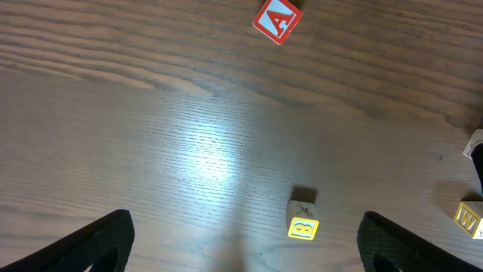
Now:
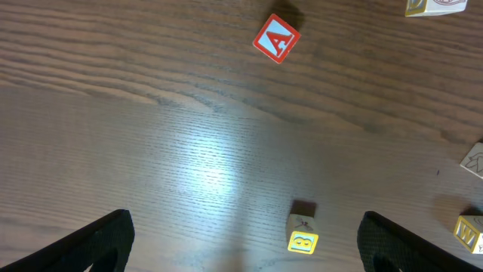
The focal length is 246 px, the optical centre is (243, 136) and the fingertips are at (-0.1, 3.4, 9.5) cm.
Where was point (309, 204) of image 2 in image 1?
[309, 190]
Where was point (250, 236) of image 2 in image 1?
[250, 222]
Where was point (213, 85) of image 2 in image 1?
[211, 69]
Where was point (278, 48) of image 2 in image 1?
[279, 28]
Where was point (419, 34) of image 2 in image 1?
[426, 13]
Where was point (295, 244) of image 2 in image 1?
[295, 230]
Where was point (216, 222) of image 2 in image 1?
[215, 209]
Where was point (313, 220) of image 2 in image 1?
[314, 206]
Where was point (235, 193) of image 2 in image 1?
[235, 180]
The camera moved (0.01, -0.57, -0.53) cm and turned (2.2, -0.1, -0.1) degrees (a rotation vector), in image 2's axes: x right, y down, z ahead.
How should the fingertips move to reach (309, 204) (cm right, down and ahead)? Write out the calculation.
In image 1: (309, 190)
Lens distortion: small
Corrected for the turn = (309, 190) rotated by (-2.2, 0.1, 0.1) degrees = (310, 200)
Parallax in y = 200 - 204 = -4 px, too small to triangulate
Depth ≈ 29.4 cm
Right of the camera = (x - centre x) * depth / focal length = (309 - 243) * 29.4 / 246 = 7.9 cm
Down from the camera = (y - centre y) * depth / focal length = (204 - 136) * 29.4 / 246 = 8.1 cm
Offset = (right, down, depth) - fingertips = (7.9, 8.1, 29.4) - (-0.1, 3.4, 9.5) = (8.0, 4.7, 19.9) cm
Would the fingertips close on that exact spot? no
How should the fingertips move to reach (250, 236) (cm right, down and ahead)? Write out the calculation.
In image 1: (250, 222)
Lens distortion: small
Corrected for the turn = (250, 222) rotated by (-2.2, 0.1, 0.1) degrees = (250, 233)
Parallax in y = 233 - 236 = -3 px, too small to triangulate
Depth ≈ 31.6 cm
Right of the camera = (x - centre x) * depth / focal length = (250 - 243) * 31.6 / 246 = 0.9 cm
Down from the camera = (y - centre y) * depth / focal length = (236 - 136) * 31.6 / 246 = 12.8 cm
Offset = (right, down, depth) - fingertips = (0.9, 12.8, 31.6) - (-0.1, 3.4, 9.5) = (1.0, 9.4, 22.1) cm
Would the fingertips close on that exact spot? no
